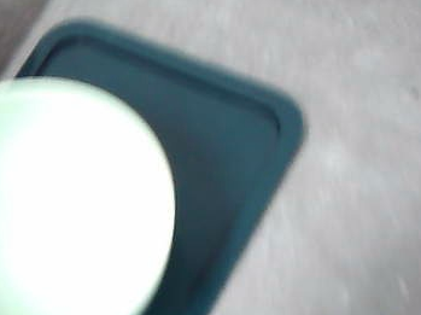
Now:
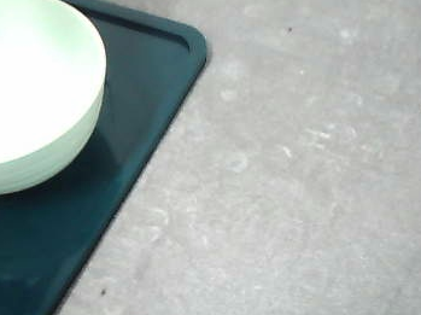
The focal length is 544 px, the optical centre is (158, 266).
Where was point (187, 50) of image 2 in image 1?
[277, 129]
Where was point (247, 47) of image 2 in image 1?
[357, 119]
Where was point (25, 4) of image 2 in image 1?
[72, 99]
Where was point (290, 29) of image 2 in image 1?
[415, 91]
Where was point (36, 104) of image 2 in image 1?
[86, 215]
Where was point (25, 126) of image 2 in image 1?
[73, 242]
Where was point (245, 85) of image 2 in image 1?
[351, 179]
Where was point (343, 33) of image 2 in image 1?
out of view
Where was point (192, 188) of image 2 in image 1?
out of view
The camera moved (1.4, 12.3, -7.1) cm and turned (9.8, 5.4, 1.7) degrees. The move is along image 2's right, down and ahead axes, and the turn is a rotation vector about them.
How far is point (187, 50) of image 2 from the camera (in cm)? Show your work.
Match in image 1: (277, 129)
Lens distortion: small
With the camera's turn undone = (277, 129) rotated by (-9.8, -5.4, -1.7) degrees = (219, 224)
Disparity in y = 224 - 50 = 174 px
Pixels from centre = 224 - 266 = -42 px
Depth = (focal length * move down - pixels from centre * move ahead) / disparity = (544 * 12.3 - (-42) * (-7.1)) / 174 = (6691.2 - 298.2) / 174 = 6393 / 174 = 36.7 cm
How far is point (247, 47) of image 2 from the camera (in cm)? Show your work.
Match in image 1: (357, 119)
Lens distortion: small
With the camera's turn undone = (357, 119) rotated by (-9.8, -5.4, -1.7) degrees = (293, 213)
Disparity in y = 213 - 47 = 166 px
Pixels from centre = 213 - 266 = -53 px
Depth = (focal length * move down - pixels from centre * move ahead) / disparity = (544 * 12.3 - (-53) * (-7.1)) / 166 = (6691.2 - 376.3) / 166 = 6314.9 / 166 = 38.0 cm
